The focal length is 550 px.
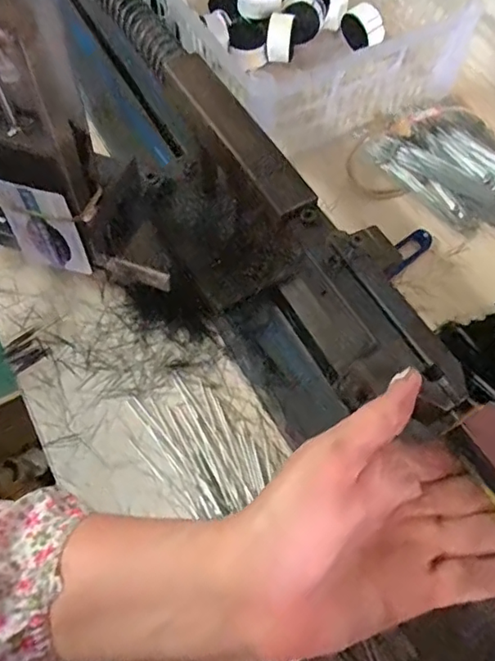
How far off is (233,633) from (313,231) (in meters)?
0.217

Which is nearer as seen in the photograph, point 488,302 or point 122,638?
point 122,638

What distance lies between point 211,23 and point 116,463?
1.500 feet

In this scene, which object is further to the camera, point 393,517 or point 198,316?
point 198,316

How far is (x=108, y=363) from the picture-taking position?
0.458 m

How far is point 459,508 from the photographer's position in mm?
272

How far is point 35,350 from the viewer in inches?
18.04

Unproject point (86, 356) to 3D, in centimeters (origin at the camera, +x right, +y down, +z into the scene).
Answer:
(-13.3, 2.1, 46.0)

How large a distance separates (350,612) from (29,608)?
0.467 ft

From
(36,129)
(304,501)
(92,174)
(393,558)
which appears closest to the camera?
(304,501)

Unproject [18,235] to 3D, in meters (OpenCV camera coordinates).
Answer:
(-0.164, -0.068, 0.391)

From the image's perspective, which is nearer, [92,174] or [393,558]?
[393,558]

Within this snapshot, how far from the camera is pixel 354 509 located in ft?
0.792

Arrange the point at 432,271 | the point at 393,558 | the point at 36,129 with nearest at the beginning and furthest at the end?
the point at 393,558, the point at 36,129, the point at 432,271

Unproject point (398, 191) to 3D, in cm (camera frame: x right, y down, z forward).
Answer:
(15.2, -14.1, 54.4)

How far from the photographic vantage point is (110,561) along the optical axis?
0.258 metres

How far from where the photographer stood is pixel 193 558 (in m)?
0.246

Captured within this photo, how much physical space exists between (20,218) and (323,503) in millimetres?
275

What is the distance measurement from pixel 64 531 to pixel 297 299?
23.6 centimetres

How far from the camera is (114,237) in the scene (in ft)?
1.495

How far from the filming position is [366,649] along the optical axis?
0.360 metres

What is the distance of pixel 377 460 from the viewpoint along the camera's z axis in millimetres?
265

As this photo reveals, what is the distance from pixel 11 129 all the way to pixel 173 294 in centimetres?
19.8
